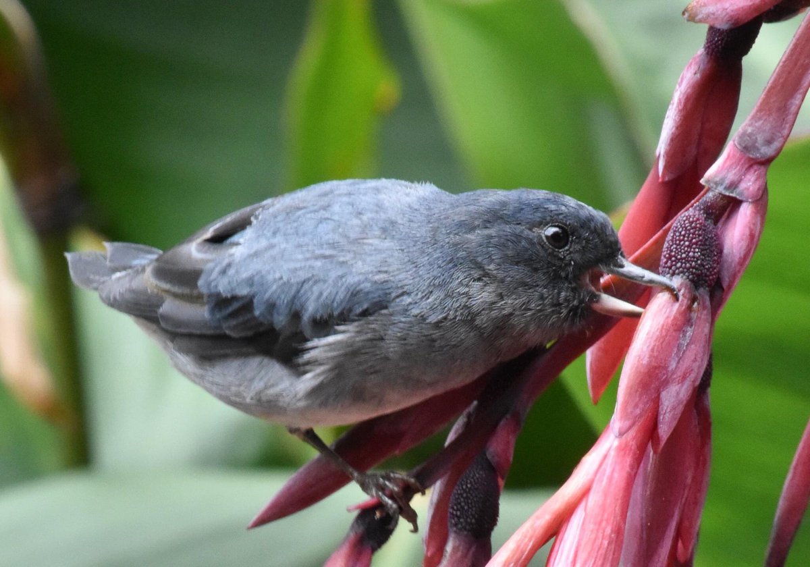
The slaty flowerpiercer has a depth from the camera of 26.7 centimetres.
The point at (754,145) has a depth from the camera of 19.2 centimetres.
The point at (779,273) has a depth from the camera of 24.4 centimetres.
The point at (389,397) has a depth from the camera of 25.4 centimetres.
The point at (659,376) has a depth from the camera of 18.2 centimetres.
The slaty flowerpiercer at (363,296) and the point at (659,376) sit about 9.5 centimetres from each other.
